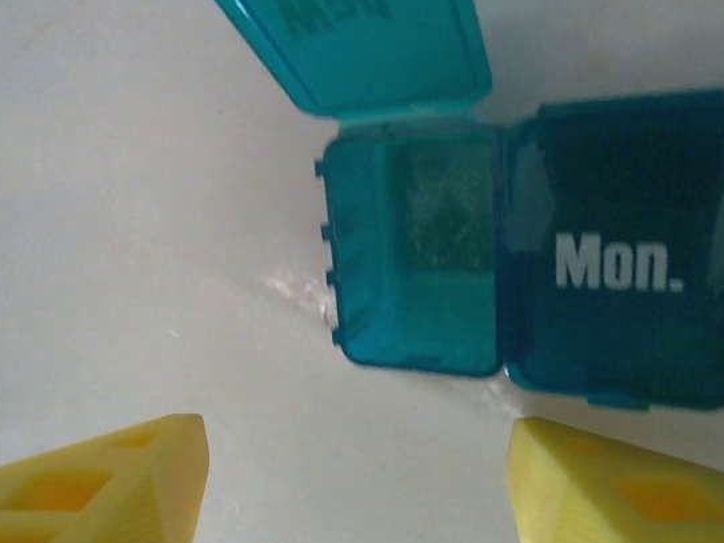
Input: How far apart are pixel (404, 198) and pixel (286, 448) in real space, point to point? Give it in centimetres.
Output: around 7.8 cm
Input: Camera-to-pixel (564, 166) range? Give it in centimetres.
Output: around 6.8 cm
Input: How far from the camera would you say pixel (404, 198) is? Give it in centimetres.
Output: around 7.8 cm
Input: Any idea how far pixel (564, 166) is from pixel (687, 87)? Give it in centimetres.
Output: around 2.8 cm
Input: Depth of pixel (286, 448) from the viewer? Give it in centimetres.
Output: around 12.9 cm
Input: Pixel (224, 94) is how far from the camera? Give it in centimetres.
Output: around 11.0 cm
